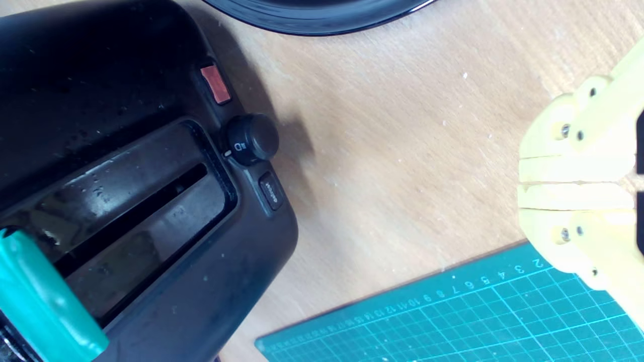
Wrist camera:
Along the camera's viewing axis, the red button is 260mm out.
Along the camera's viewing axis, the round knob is 251mm out.
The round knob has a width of 37mm.
